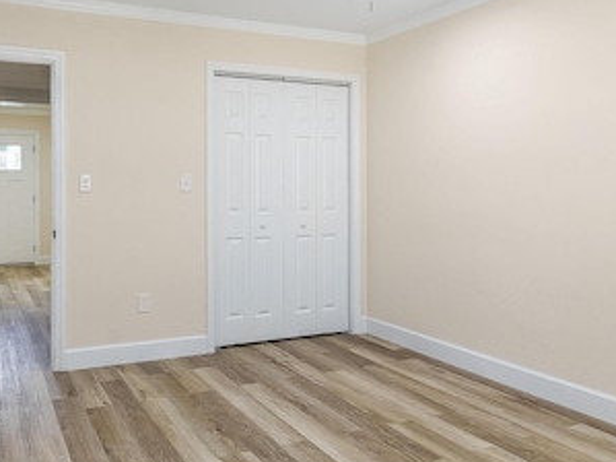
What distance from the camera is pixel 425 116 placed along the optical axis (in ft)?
14.0

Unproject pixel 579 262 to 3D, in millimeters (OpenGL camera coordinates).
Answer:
(1478, -159, -3380)

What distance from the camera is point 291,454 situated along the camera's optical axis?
269 cm

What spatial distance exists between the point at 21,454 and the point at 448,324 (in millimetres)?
2894

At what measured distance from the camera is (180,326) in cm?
406

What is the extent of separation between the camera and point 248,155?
4.36m

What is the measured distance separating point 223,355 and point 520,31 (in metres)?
2.98

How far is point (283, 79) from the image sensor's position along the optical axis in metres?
4.47

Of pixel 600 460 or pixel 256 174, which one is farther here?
pixel 256 174

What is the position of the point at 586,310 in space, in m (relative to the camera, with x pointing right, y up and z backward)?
(1.49, -0.42, -3.37)

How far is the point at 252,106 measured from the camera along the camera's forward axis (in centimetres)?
435

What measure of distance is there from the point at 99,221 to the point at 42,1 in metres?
1.54

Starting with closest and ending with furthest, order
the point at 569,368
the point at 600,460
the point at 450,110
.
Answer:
the point at 600,460 < the point at 569,368 < the point at 450,110

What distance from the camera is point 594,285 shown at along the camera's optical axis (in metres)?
3.33

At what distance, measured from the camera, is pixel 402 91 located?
4471mm

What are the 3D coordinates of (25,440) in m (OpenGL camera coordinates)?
(-1.42, -1.04, -2.64)

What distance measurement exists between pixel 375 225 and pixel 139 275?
6.72 feet

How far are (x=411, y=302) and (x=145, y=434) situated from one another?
240 centimetres

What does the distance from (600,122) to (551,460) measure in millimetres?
1753

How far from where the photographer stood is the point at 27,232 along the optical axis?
25.9ft

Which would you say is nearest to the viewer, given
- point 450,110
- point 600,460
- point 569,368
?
point 600,460

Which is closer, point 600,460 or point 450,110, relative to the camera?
point 600,460

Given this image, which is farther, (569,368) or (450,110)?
(450,110)
